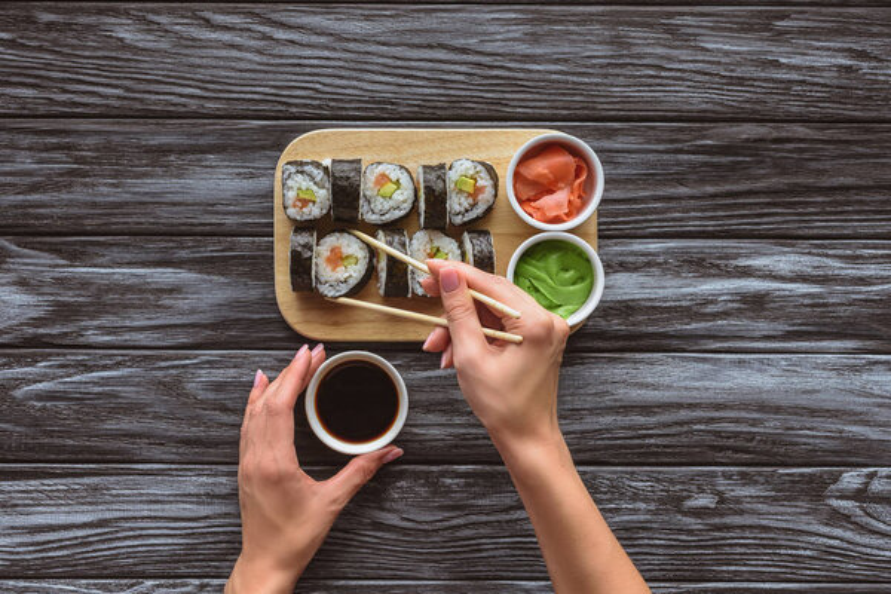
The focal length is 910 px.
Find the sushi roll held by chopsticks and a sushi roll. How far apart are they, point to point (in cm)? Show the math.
Sushi roll held by chopsticks: at (342, 265), depth ~ 70.3 cm
Sushi roll: at (392, 266), depth ~ 68.9 cm
Offset across the image ~ 4.0 cm
Depth offset = 70.3 - 68.9 = 1.4 cm
Distance = sqrt(offset across the image**2 + depth offset**2) = sqrt(4.0**2 + 1.4**2) = 4.2 cm
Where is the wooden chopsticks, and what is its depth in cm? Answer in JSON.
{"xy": [422, 318], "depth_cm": 66.2}
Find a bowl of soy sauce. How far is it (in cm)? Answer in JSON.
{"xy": [357, 403], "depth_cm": 70.9}
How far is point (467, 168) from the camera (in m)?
0.695
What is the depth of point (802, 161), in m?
0.744
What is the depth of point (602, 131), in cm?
73.7
